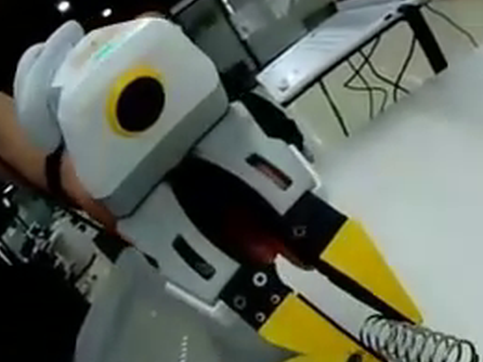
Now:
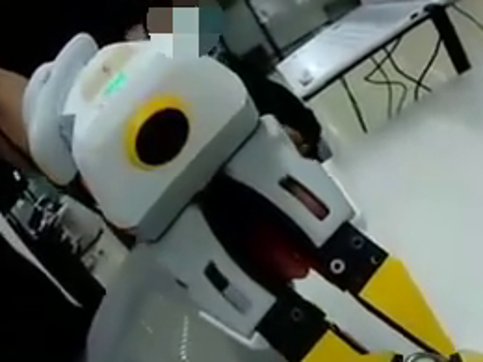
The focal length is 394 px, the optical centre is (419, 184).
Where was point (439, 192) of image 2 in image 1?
[420, 187]
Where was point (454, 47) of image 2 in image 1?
[430, 46]
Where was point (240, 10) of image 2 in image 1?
[220, 27]
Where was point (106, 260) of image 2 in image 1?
[98, 282]
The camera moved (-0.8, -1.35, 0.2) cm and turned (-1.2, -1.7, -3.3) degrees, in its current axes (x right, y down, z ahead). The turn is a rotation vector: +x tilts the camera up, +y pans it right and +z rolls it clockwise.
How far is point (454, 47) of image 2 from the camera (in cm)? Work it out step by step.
Same point in image 1: (430, 46)
Lens distortion: too large to triangulate
Estimated depth ≈ 78.2 cm
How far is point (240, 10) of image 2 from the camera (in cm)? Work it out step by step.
Same point in image 1: (220, 27)
Lens distortion: too large to triangulate
Estimated depth ≈ 495.2 cm
